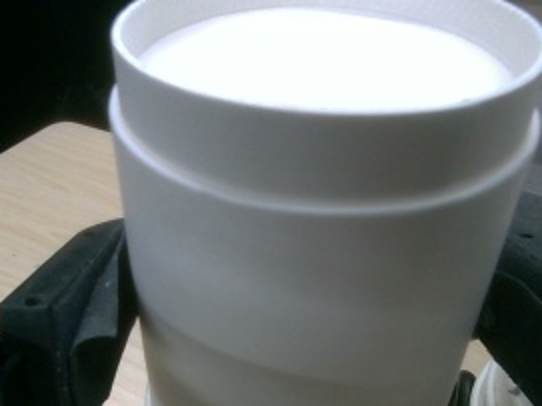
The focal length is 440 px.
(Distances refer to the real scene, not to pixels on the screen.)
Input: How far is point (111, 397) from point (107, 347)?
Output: About 25.1 cm.
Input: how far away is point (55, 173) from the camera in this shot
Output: About 48.0 cm.
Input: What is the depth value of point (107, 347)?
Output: About 6.9 cm.
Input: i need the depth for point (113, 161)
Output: About 49.7 cm.
